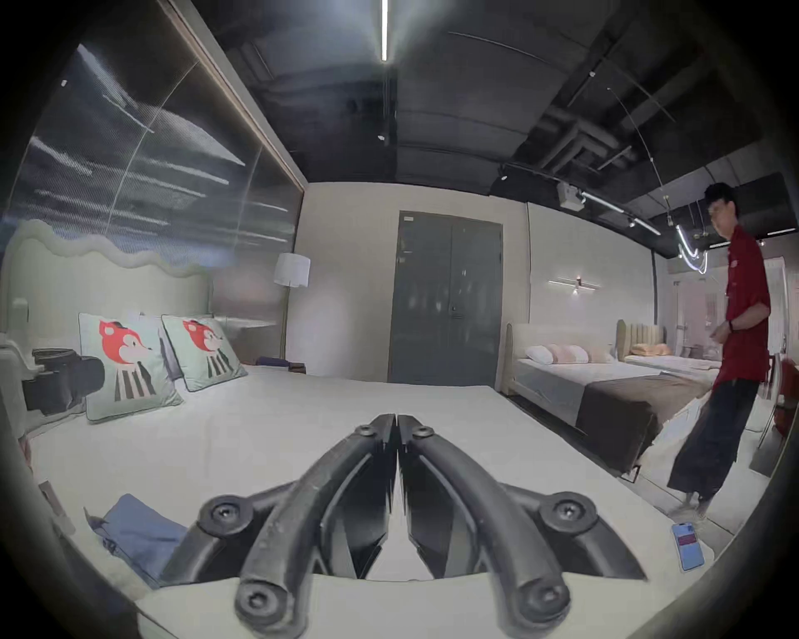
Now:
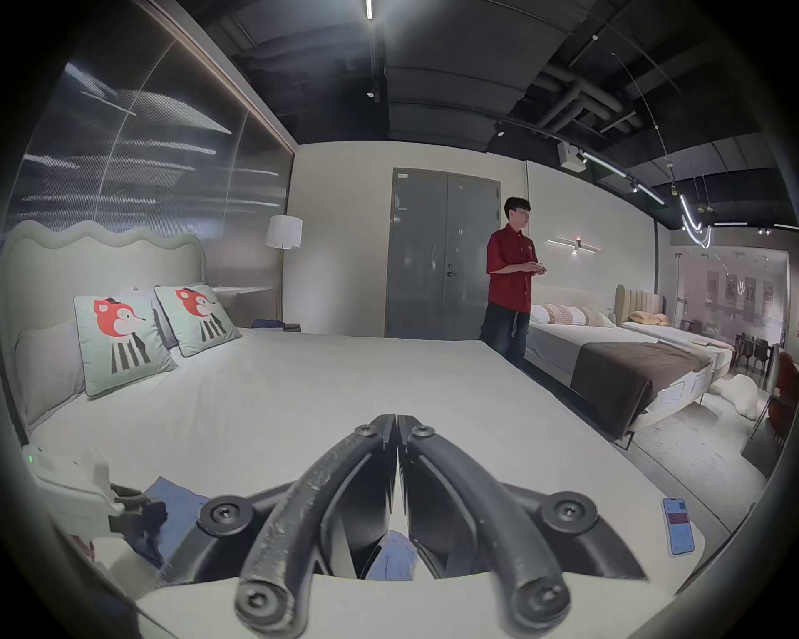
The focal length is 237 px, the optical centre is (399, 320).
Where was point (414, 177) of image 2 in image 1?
[420, 219]
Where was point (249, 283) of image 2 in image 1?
[254, 318]
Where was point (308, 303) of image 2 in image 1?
[312, 343]
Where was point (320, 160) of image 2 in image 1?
[329, 200]
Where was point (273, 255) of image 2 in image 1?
[279, 292]
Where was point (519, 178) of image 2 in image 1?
[521, 220]
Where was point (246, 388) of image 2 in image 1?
[258, 432]
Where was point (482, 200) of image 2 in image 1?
[485, 242]
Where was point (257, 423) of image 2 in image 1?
[273, 471]
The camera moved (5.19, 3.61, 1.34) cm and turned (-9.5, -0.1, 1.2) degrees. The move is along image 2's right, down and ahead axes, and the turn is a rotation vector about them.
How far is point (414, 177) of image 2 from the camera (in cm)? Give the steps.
Same point in image 1: (420, 219)
Lens distortion: too large to triangulate
Depth ≈ 266.3 cm
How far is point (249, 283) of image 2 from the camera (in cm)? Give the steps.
Same point in image 1: (254, 318)
Lens distortion: too large to triangulate
Depth ≈ 208.7 cm
